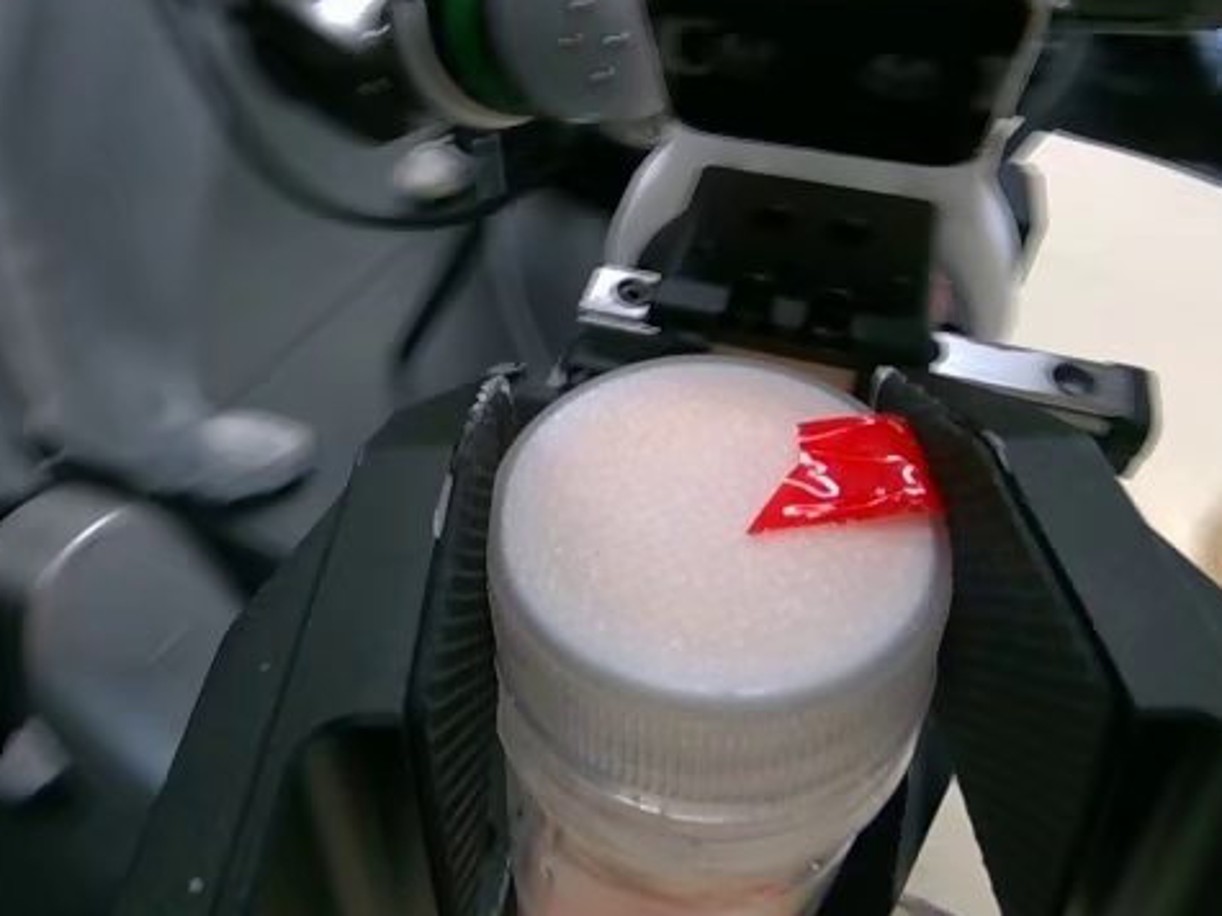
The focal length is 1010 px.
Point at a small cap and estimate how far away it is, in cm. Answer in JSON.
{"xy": [711, 675], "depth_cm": 7.0}
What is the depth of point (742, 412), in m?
0.088
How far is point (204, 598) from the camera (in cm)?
45.0
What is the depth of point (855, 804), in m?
0.080
